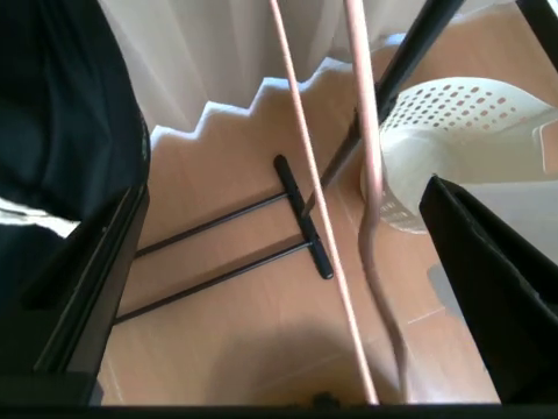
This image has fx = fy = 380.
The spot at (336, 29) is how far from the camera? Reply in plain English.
Somewhere near 1.093 metres.

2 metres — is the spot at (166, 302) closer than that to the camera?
Yep

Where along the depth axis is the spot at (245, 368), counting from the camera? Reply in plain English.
It's about 1.122 metres away.

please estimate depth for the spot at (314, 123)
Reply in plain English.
About 1.257 metres.

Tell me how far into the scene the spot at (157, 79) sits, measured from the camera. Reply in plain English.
Roughly 0.858 metres.

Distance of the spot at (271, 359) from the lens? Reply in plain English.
It's 1.130 metres away.

